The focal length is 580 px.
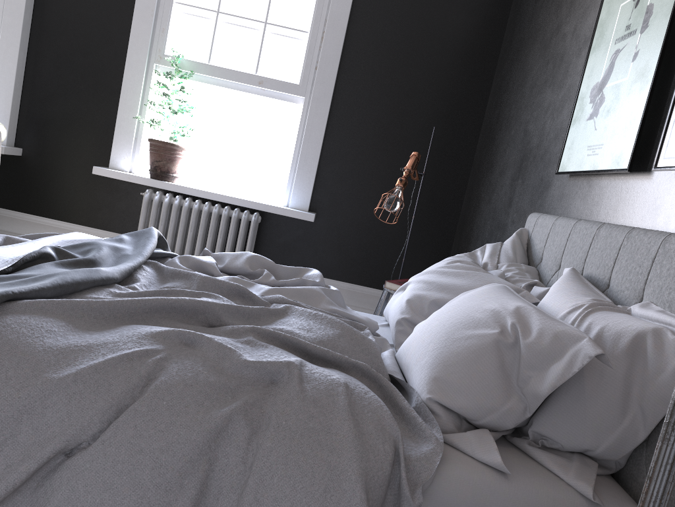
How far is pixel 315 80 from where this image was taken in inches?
204

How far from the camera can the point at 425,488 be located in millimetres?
1463

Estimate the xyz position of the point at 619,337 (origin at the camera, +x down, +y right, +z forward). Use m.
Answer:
(0.20, 0.79, 1.64)

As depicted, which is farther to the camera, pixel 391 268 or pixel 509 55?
pixel 391 268

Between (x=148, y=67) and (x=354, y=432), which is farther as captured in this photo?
(x=148, y=67)

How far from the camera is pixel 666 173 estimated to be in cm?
216

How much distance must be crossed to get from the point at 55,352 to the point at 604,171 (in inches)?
88.5

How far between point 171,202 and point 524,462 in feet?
13.8

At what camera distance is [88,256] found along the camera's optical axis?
2285mm

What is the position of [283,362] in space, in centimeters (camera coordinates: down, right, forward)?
(27, -15, 163)

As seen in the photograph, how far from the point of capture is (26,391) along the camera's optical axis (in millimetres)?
1410

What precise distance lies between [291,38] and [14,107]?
8.41 feet

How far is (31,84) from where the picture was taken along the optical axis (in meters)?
5.31

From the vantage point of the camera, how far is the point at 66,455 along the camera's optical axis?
140 centimetres

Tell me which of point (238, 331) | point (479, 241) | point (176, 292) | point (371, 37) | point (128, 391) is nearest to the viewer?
point (128, 391)

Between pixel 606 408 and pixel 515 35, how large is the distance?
4.05m

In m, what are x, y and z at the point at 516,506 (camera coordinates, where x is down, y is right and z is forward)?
(0.62, 0.46, 1.49)

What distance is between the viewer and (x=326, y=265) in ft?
18.2

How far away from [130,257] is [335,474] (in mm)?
1467

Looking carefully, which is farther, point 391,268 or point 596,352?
point 391,268

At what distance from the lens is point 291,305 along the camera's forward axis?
88.5 inches

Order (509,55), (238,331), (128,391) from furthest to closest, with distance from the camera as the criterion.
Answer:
(509,55), (238,331), (128,391)

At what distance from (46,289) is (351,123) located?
3961 mm
